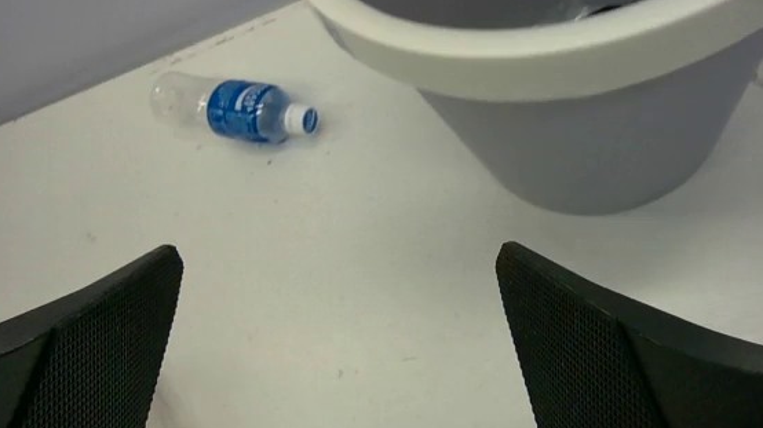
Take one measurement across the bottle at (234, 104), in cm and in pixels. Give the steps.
Real size ≈ 6.0 cm
Endpoints: (230, 137), (238, 80)
Size in pixels = √((238 − 230)² + (137 − 80)²) = 58 px
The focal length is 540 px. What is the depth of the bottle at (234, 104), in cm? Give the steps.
Depth = focal length × real size / size in pixels = 540 × 6.0 / 58 = 55.9 cm
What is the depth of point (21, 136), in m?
0.826
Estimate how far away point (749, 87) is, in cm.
40.2
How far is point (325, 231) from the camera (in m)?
0.522
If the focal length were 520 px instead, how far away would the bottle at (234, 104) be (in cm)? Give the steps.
Depth = focal length × real size / size in pixels = 520 × 6.0 / 58 = 53.8 cm
